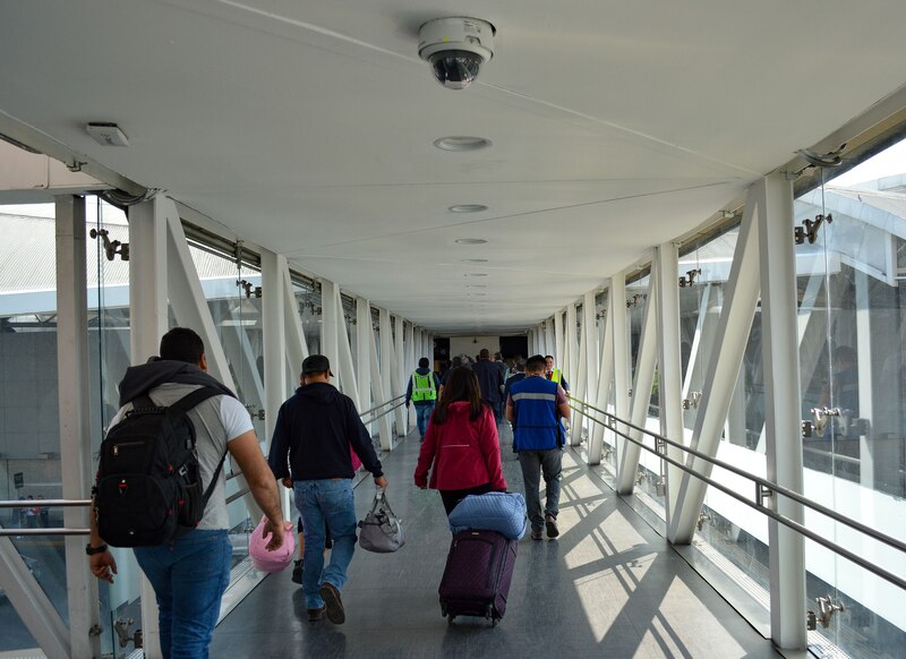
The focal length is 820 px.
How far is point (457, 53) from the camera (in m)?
2.160
